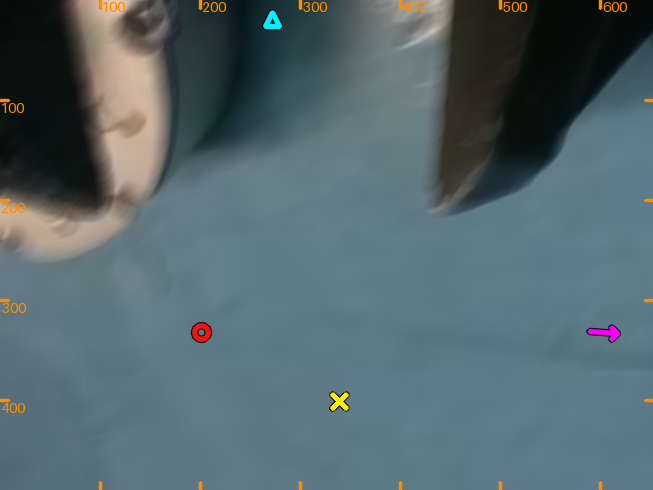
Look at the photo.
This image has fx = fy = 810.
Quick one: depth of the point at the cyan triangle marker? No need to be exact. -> 15 centimeters
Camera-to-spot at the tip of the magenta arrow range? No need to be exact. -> 14 centimeters
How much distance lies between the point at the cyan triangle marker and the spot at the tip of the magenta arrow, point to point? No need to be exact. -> 9 centimeters
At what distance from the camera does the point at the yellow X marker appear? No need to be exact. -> 21 centimeters
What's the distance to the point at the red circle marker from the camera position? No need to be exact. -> 23 centimeters
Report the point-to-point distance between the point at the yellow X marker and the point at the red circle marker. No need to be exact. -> 5 centimeters
